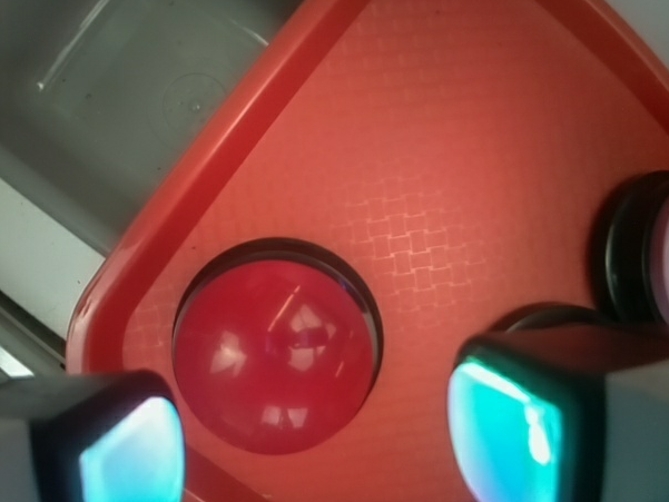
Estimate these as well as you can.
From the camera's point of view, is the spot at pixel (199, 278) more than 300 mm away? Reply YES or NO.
NO
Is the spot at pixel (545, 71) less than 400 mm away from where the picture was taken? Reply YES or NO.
YES
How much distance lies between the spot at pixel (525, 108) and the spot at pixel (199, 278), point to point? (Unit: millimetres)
164 mm
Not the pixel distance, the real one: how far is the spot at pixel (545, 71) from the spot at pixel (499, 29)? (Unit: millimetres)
30 mm
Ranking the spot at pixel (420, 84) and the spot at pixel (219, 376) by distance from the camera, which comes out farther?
the spot at pixel (420, 84)
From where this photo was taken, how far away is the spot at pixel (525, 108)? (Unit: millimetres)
171 mm
